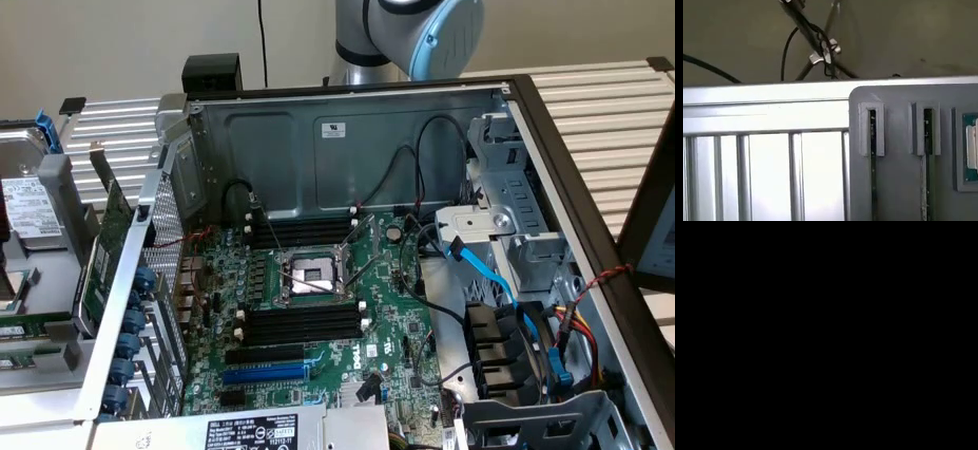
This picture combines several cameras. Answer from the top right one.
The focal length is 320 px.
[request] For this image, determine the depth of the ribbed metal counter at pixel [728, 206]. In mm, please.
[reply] Roughly 239 millimeters.
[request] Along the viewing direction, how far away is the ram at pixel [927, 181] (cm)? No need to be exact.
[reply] Somewhere near 20 centimeters.
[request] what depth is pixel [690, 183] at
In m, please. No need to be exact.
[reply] Roughly 0.24 meters.
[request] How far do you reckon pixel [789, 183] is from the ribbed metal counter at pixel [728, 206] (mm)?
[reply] Best guess: 49 millimeters.
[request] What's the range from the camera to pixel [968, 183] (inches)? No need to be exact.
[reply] Around 8 inches.
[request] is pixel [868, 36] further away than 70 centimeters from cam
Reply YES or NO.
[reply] YES
